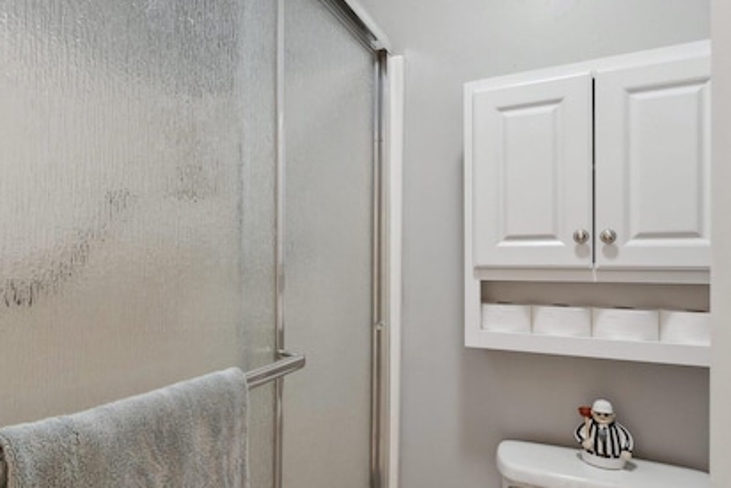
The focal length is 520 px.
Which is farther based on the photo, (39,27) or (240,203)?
(240,203)

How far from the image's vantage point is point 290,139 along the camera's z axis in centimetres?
107

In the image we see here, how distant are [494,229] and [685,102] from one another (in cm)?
46

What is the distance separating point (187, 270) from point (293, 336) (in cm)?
36

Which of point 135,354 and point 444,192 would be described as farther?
point 444,192

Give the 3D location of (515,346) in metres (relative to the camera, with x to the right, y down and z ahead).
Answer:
(0.36, 0.26, 1.36)

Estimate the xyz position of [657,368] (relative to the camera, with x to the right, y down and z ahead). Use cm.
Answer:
(68, 30, 136)

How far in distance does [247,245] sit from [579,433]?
37.9 inches

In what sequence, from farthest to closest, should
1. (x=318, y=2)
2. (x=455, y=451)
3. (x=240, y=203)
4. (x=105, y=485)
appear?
(x=455, y=451) → (x=318, y=2) → (x=240, y=203) → (x=105, y=485)

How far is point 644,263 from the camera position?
4.08 ft

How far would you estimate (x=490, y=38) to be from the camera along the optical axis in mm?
1534

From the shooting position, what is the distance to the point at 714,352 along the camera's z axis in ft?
2.29

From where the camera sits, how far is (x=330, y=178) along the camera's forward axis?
1.28 meters

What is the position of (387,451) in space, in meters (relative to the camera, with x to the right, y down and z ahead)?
(0.06, 0.61, 1.55)

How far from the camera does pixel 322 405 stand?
1224mm

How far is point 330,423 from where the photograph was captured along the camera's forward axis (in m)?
1.27

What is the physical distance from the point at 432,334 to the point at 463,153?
1.71 feet

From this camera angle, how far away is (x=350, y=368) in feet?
4.49

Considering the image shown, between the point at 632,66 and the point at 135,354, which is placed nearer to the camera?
the point at 135,354

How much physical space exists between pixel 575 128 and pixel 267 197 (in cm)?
76

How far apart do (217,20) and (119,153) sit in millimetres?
323

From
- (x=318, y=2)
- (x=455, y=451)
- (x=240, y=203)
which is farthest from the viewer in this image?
(x=455, y=451)

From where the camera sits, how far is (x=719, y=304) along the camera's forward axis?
0.69 m
